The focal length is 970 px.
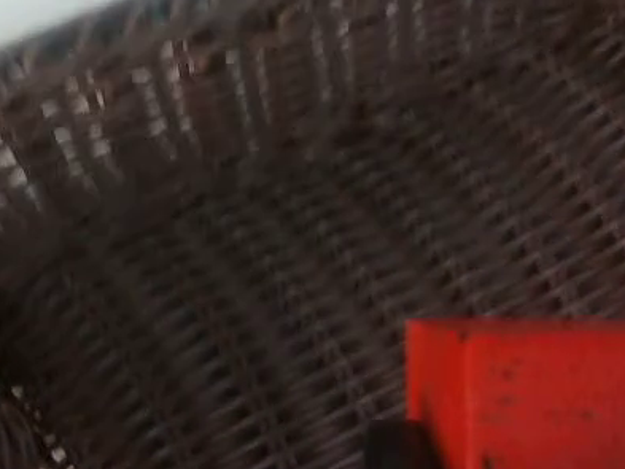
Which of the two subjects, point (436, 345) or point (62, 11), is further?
point (62, 11)

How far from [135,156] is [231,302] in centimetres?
4.6

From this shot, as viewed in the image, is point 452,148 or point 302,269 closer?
point 302,269

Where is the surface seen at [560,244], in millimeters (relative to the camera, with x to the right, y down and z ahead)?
(69, 3, 278)

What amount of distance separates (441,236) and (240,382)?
0.07 meters

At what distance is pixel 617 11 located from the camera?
0.31 m

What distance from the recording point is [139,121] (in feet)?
0.79

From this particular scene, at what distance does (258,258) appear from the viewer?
264 millimetres

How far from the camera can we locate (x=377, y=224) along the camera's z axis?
0.27 m

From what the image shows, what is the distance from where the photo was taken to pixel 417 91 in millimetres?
287

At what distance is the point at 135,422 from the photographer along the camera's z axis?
9.58 inches

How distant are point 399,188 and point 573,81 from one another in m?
0.07

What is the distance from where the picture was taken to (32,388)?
243 millimetres

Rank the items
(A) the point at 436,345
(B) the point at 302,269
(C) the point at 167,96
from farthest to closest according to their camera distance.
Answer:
(B) the point at 302,269, (C) the point at 167,96, (A) the point at 436,345

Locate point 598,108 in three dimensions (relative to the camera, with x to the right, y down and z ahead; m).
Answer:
(0.085, -0.037, 0.296)

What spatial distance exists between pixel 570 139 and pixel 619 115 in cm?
1.8

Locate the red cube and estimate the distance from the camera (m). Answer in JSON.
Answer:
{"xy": [597, 452], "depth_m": 0.091}

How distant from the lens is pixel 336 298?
0.26m
